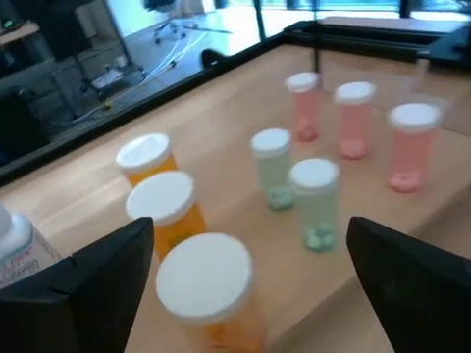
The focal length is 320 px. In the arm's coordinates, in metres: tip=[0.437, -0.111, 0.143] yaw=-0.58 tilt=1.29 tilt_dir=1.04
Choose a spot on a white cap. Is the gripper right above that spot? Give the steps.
White cap: pixel (206, 268)
Spot straight below the gripper: (255, 296)
Error right in the picture ≈ -0.021 m
Error up in the picture ≈ 0.015 m
Picture right, in the arm's axes = (cos(yaw), sin(yaw)) = (cos(-0.58), sin(-0.58)) = (0.836, -0.548)
Picture up, in the arm's axes = (-sin(yaw), cos(yaw)) = (0.548, 0.836)
Move = error right × picture right + error up × picture up = -0.021 × (0.836, -0.548) + 0.015 × (0.548, 0.836) = (-0.009, 0.024) m
Target = tip + move = (0.437, -0.111) + (-0.009, 0.024) = (0.428, -0.087) m
Length of the move = √((-0.009)² + 0.024²) = 0.026 m
Lined up (within 0.02 m)? 0.026 ≥ 0.02, so no
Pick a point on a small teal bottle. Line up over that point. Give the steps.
Small teal bottle: pixel (313, 172)
Spot straight below the gripper: (255, 296)
Error right in the picture ≈ 0.041 m
Error up in the picture ≈ 0.075 m
Picture right, in the arm's axes = (cos(yaw), sin(yaw)) = (cos(-0.58), sin(-0.58)) = (0.836, -0.548)
Picture up, in the arm's axes = (-sin(yaw), cos(yaw)) = (0.548, 0.836)
Move = error right × picture right + error up × picture up = 0.041 × (0.836, -0.548) + 0.075 × (0.548, 0.836) = (0.075, 0.040) m
Target = tip + move = (0.437, -0.111) + (0.075, 0.040) = (0.512, -0.071) m
Length of the move = √(0.075² + 0.040²) = 0.085 m
Lined up already (within 0.02 m)? 0.085 ≥ 0.02, so no
